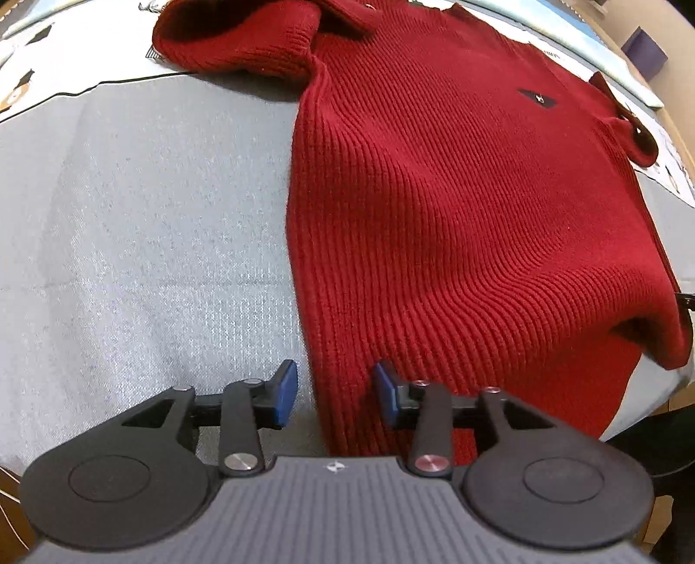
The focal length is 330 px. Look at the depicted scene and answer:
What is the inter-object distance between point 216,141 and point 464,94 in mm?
235

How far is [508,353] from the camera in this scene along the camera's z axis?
0.493 feet

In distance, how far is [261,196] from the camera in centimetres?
22.1

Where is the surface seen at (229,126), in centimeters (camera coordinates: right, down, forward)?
(-9.2, -13.7, 23.3)

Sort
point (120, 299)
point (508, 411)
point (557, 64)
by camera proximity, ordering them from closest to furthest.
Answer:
point (508, 411)
point (120, 299)
point (557, 64)

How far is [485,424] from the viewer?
81mm

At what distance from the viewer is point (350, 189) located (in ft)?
0.603

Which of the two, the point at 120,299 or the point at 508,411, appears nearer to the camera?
the point at 508,411

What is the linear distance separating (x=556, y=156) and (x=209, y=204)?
1.083ft

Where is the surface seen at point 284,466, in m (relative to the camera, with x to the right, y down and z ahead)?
(-0.012, 0.036, 0.060)

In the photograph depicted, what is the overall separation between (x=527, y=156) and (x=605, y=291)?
156mm

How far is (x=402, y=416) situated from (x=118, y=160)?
0.909 ft

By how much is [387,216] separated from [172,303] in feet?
0.473

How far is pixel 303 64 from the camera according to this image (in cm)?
21.2

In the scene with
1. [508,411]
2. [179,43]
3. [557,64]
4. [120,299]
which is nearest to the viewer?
[508,411]

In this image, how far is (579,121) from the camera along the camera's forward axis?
0.968 feet

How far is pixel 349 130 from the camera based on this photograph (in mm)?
195

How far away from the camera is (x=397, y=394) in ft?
0.349

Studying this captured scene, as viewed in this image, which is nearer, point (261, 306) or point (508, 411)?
point (508, 411)

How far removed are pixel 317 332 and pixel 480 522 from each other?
13.0 cm

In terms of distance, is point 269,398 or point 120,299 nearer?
point 269,398

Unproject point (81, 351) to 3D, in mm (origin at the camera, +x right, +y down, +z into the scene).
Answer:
(-177, 41, 166)

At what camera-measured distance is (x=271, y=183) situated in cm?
22.5
